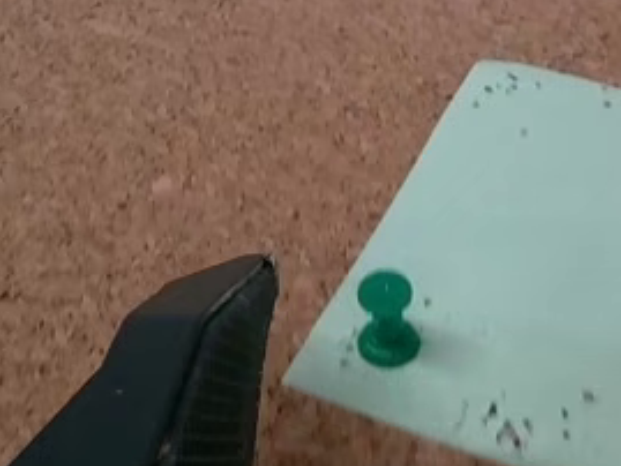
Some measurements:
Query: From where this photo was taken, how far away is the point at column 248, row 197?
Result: 13.9 centimetres
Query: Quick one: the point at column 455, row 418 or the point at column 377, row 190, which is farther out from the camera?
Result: The point at column 377, row 190
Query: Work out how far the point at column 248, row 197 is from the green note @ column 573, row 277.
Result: 4.9 centimetres
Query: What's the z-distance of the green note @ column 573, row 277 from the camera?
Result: 12.4 centimetres
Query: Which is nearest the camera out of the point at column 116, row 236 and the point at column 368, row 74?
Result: The point at column 116, row 236
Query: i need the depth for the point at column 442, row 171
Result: 14.0 centimetres
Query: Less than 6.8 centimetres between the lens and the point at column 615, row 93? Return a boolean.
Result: False
